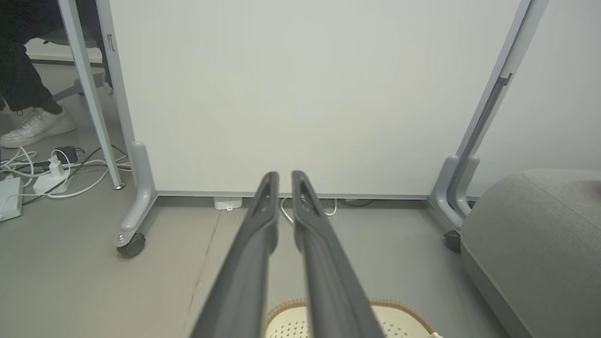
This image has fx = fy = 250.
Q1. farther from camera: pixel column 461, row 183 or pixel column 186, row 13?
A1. pixel column 461, row 183

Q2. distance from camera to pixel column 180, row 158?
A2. 70.7 cm

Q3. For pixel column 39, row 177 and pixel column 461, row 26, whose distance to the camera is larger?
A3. pixel column 39, row 177

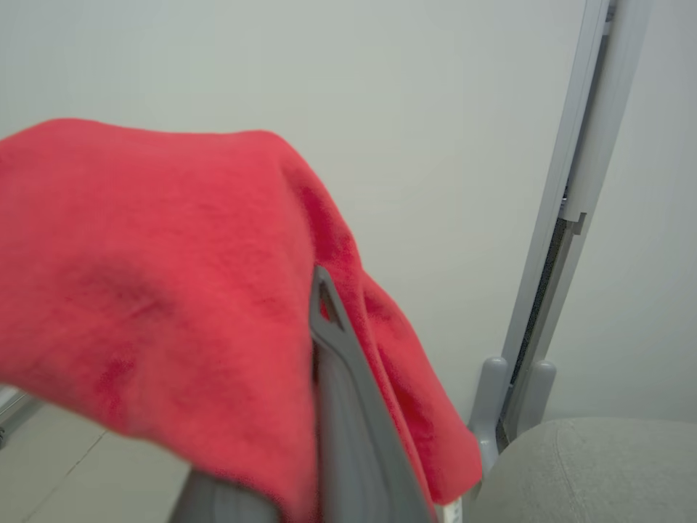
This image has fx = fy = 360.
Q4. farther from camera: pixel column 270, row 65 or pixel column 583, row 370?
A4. pixel column 583, row 370

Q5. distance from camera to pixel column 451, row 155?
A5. 53.0 cm

